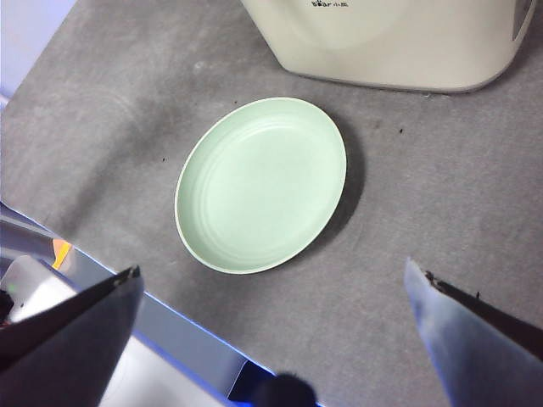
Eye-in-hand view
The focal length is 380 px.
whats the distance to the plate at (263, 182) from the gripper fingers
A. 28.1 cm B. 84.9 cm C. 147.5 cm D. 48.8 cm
A. 28.1 cm
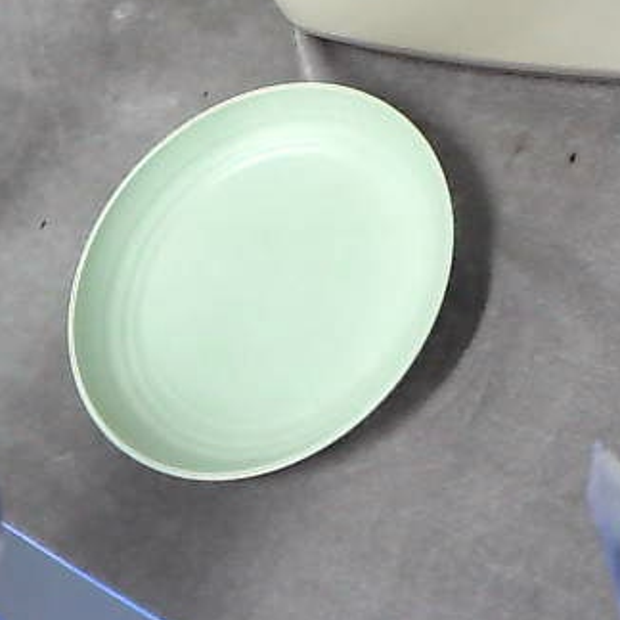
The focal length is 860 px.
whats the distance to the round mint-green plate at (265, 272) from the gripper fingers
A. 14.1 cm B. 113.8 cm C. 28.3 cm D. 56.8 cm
C. 28.3 cm
